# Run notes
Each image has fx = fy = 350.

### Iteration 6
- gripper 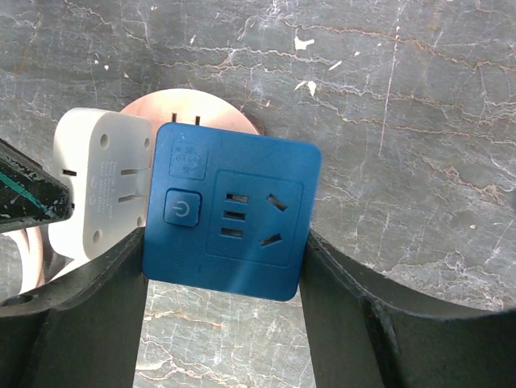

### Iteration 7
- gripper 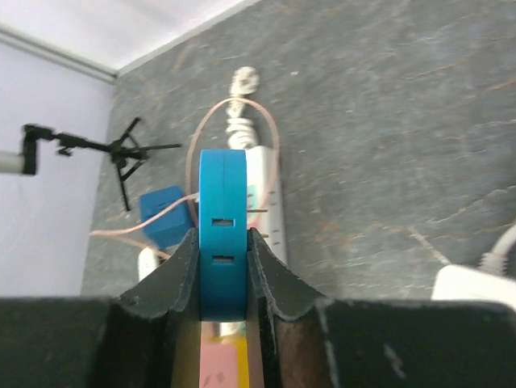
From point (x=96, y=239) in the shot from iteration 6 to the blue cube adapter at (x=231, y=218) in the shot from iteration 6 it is 6.0cm.
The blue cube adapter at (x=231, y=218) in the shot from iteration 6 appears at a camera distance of 12.4cm.
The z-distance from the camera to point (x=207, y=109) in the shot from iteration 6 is 18.0cm.
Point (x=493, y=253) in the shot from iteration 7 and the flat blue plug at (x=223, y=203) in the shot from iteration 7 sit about 21.0cm from each other.
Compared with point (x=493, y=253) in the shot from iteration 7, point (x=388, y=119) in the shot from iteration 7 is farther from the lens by 8.0cm.
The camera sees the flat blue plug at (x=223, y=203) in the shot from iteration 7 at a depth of 11.8cm.
